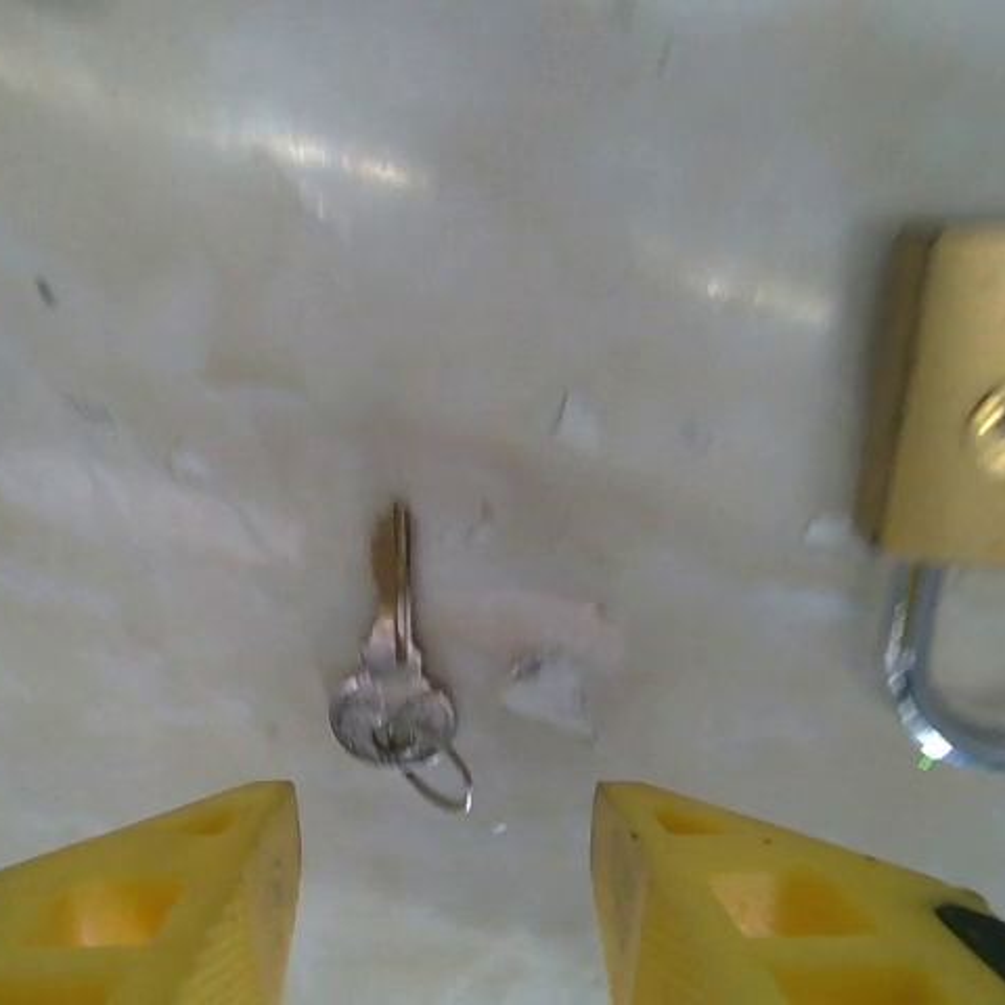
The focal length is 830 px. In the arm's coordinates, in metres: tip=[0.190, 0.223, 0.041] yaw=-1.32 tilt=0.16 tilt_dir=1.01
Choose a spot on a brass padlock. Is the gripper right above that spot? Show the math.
Brass padlock: at (995, 398)
Spot straight below the gripper: (468, 666)
Error right in the image ~ 0.060 m
Error up in the image ~ 0.045 m
Image right, in the arm's axes = (cos(yaw), sin(yaw)) = (cos(-1.32), sin(-1.32)) = (0.248, -0.969)
Image up, in the arm's axes = (-sin(yaw), cos(yaw)) = (0.969, 0.248)
Move = error right * image right + error up * image up = 0.060 * (0.248, -0.969) + 0.045 * (0.969, 0.248) = (0.058, -0.047) m
Target = tip + move = (0.190, 0.223) + (0.058, -0.047) = (0.248, 0.176) m
Length of the move = sqrt(0.058**2 + (-0.047)**2) = 0.075 m
Lined up (within 0.02 m)? 0.075 >= 0.02, so no
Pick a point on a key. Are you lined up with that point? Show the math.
Key: at (392, 666)
Spot straight below the gripper: (468, 666)
Error right in the image ~ -0.012 m
Error up in the image ~ -0.001 m
Image right, in the arm's axes = (cos(yaw), sin(yaw)) = (cos(-1.32), sin(-1.32)) = (0.248, -0.969)
Image up, in the arm's axes = (-sin(yaw), cos(yaw)) = (0.969, 0.248)
Move = error right * image right + error up * image up = -0.012 * (0.248, -0.969) + (-0.001) * (0.969, 0.248) = (-0.004, 0.011) m
Target = tip + move = (0.190, 0.223) + (-0.004, 0.011) = (0.186, 0.234) m
Length of the move = sqrt((-0.004)**2 + 0.011**2) = 0.012 m
Lined up (within 0.02 m)? 0.012 < 0.02, so yes
